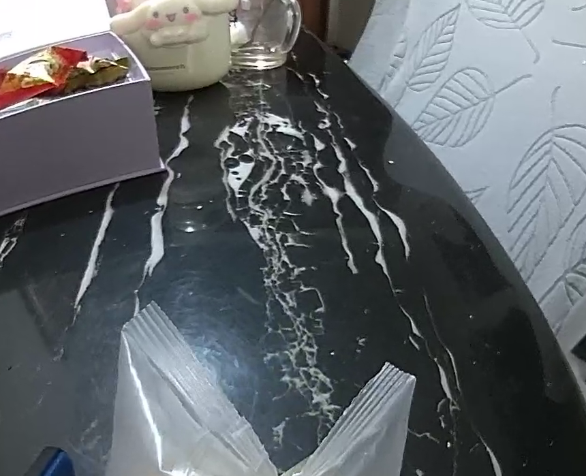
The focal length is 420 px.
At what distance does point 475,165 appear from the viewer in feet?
1.263

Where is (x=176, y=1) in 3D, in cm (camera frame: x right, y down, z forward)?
(-7.9, -18.9, 28.1)

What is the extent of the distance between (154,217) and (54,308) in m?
0.071

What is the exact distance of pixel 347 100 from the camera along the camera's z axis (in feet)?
1.201

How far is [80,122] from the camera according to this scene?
0.198 meters

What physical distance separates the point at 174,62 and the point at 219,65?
0.043 meters

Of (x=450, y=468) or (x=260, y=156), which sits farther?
(x=260, y=156)

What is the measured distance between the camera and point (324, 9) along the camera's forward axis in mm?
3546

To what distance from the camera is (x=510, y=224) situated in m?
0.337

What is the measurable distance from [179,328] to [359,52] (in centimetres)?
95.5

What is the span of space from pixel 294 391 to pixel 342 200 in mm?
121

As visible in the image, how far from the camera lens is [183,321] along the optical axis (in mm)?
151

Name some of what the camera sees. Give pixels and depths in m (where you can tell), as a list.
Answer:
- glass mug (265, 20)
- grey leaf-patterned cushion (558, 95)
- cream cartoon-dog bottle (176, 20): 0.288 m

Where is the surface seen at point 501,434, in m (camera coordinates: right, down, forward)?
(0.078, 0.064, 0.126)

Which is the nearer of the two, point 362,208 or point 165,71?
point 362,208

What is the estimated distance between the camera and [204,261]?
17.9 centimetres

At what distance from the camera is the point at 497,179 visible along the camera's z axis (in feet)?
1.177

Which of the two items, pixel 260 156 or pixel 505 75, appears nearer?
pixel 260 156
